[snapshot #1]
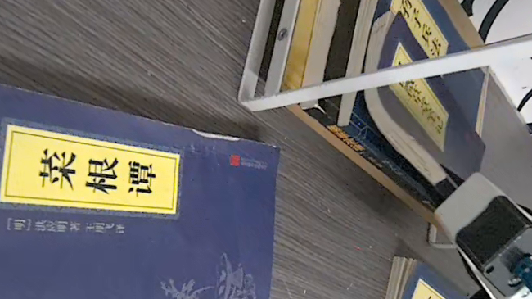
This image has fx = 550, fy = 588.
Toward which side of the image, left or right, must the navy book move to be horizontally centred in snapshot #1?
Right
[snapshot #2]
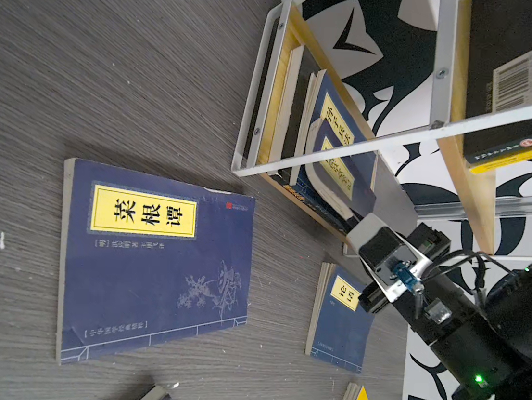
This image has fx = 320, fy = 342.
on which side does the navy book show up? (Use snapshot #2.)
Left
